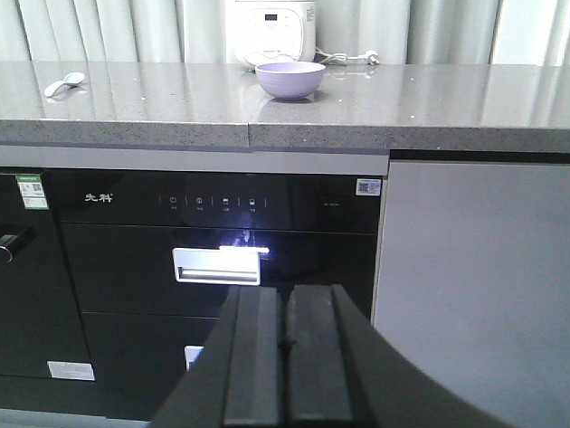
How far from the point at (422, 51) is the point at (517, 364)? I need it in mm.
838 millimetres
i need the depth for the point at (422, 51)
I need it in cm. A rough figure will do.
126 centimetres
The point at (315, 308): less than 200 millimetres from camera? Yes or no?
yes
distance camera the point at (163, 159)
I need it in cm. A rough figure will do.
77 centimetres
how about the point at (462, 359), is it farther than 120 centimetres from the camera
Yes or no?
no
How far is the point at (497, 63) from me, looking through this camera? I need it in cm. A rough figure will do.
124 centimetres
